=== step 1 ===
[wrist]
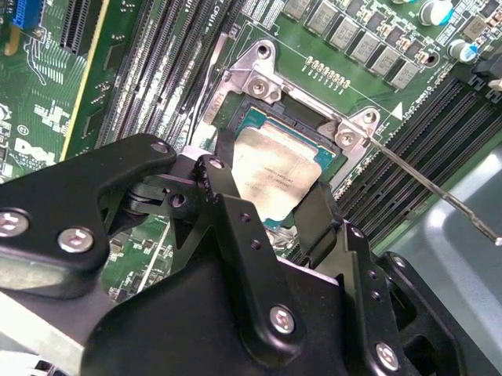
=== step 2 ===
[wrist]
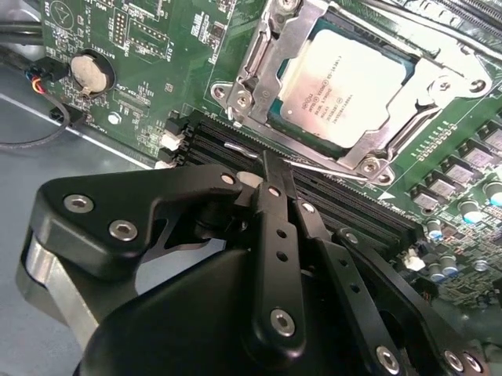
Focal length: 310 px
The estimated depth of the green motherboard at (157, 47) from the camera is fifteen centimetres.
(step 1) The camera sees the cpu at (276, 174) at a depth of fifteen centimetres.
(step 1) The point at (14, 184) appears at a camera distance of seven centimetres.
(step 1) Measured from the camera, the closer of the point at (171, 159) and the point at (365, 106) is the point at (171, 159).
